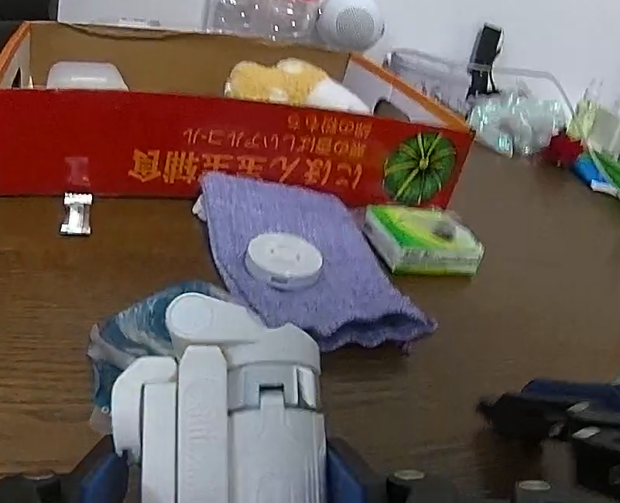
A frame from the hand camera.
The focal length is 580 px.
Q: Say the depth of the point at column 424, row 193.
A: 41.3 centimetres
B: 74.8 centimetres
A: A
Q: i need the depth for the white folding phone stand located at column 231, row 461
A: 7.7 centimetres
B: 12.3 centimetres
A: B
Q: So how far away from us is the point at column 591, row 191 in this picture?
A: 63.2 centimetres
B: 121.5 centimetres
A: A
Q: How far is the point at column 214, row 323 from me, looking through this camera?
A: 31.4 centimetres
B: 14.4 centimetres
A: B
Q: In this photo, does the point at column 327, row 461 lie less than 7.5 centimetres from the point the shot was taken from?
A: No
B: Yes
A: A
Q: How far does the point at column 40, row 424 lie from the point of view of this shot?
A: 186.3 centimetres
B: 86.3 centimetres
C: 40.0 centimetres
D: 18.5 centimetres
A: D
